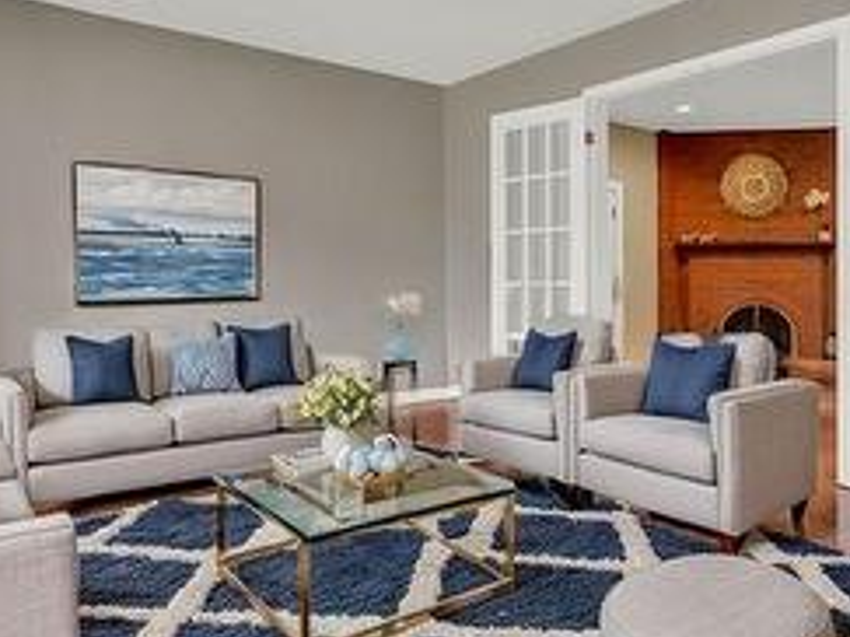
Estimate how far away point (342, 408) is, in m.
2.762
